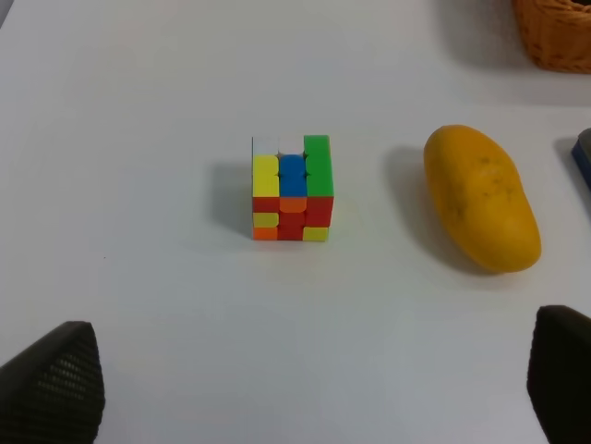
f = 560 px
In the gripper's forward direction, the gap from the tips to the mango measures 19.8 cm.
The arm's lateral step to align the jaws with the mango is 11.0 cm right.
